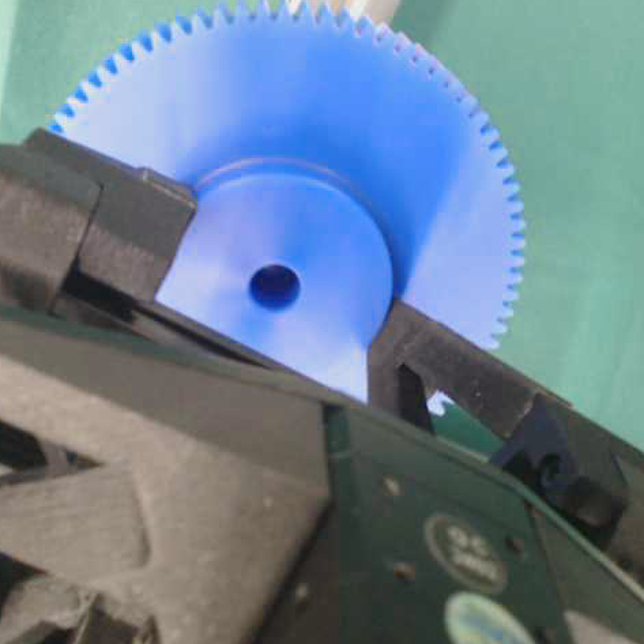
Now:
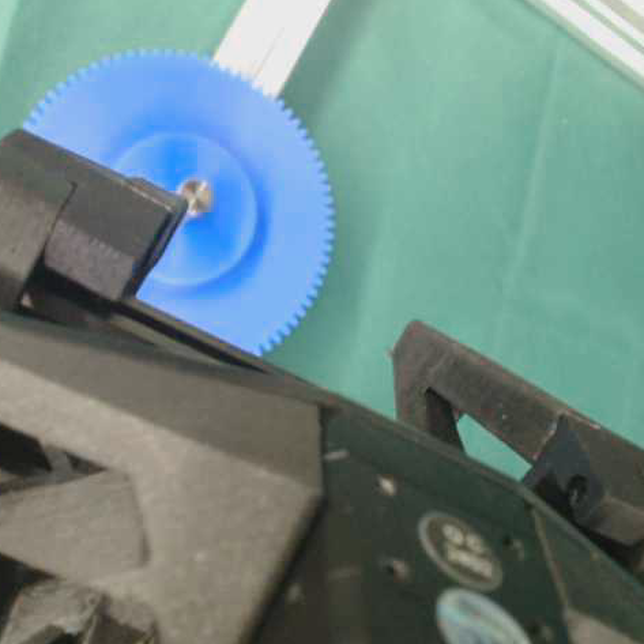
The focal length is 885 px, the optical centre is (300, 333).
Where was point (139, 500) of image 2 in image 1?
moved
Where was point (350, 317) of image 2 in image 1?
hidden
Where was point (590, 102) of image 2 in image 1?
out of view
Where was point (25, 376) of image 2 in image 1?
moved
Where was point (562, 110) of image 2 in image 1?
out of view
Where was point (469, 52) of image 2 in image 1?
out of view
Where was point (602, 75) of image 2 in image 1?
out of view
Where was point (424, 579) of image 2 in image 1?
on the gripper
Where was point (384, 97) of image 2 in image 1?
out of view
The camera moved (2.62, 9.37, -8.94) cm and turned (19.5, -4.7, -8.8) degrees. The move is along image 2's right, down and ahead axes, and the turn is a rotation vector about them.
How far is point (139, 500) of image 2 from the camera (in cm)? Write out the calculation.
In image 1: it moved, so can't triangulate
Depth by eye ≈ 9.0 cm
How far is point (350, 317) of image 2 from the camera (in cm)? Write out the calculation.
In image 1: hidden, so can't triangulate
Depth by eye ≈ 38.7 cm
